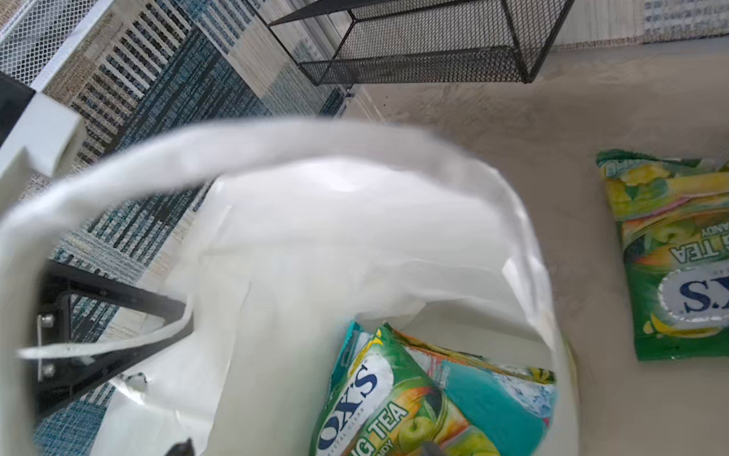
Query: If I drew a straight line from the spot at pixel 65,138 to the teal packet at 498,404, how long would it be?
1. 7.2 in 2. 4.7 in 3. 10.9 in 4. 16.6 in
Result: 3
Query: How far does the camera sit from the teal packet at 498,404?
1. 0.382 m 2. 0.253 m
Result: 2
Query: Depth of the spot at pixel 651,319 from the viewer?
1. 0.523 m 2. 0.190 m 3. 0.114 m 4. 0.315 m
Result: 4
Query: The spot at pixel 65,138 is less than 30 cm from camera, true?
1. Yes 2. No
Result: 1
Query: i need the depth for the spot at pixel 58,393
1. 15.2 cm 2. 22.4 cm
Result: 1
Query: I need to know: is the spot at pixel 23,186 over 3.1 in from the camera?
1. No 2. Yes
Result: 2
